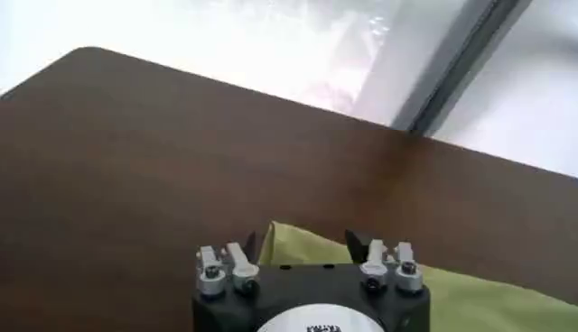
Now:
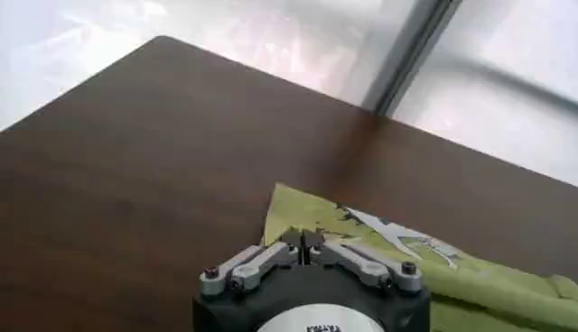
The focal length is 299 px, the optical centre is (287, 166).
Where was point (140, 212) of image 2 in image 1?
out of view
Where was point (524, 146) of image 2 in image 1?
out of view
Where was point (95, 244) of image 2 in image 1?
out of view
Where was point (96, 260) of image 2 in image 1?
out of view
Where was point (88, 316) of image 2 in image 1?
out of view
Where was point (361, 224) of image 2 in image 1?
out of view
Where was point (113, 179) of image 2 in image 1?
out of view
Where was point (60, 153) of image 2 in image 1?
out of view
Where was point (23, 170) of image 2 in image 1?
out of view
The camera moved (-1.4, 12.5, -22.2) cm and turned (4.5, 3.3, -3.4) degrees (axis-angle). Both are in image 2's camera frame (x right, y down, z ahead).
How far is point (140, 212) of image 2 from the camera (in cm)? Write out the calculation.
Match in image 1: out of view, so can't triangulate
Estimated depth ≈ 27.6 cm
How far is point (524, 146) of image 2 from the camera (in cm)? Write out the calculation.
Match in image 1: out of view, so can't triangulate
Estimated depth ≈ 89.7 cm
